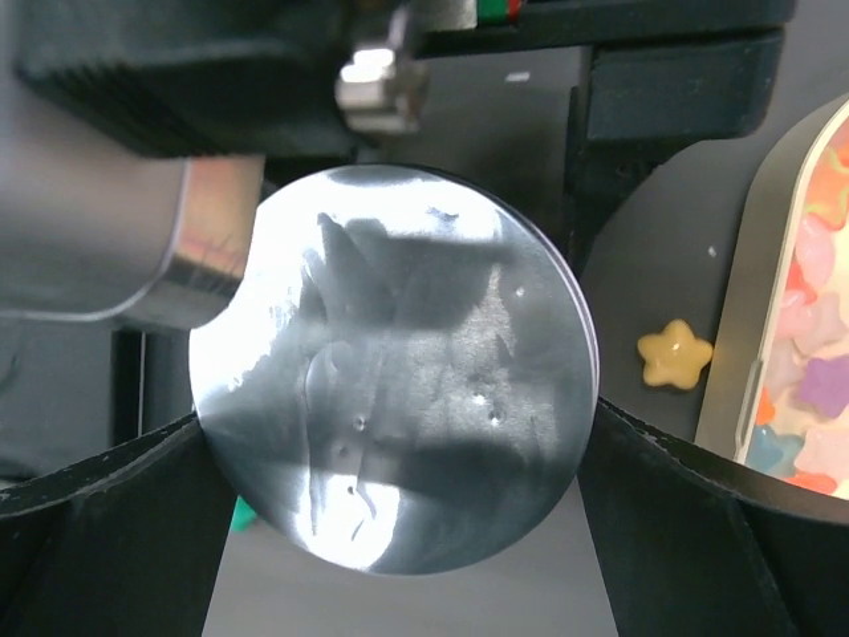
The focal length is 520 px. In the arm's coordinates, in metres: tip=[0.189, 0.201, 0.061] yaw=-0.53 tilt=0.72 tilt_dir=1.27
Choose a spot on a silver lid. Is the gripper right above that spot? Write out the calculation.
Silver lid: at (395, 370)
Spot straight below the gripper: (411, 393)
Gap right in the picture: about 0.006 m (measured in the arm's xy plane; from this camera angle, the point appears left of the landing spot)
Gap up in the picture: about 0.019 m
Picture right, in the arm's axes = (cos(yaw), sin(yaw)) = (cos(-0.53), sin(-0.53)) = (0.863, -0.506)
Picture up, in the arm's axes = (-sin(yaw), cos(yaw)) = (0.506, 0.863)
Move = gap right * picture right + gap up * picture up = 0.006 * (0.863, -0.506) + 0.019 * (0.506, 0.863) = (0.015, 0.013) m
New position = tip + move = (0.189, 0.201) + (0.015, 0.013) = (0.204, 0.214) m
Distance to move = sqrt(0.015^2 + 0.013^2) = 0.01985 m
Lined up (within 0.02 m)? 0.01985 < 0.02, so yes
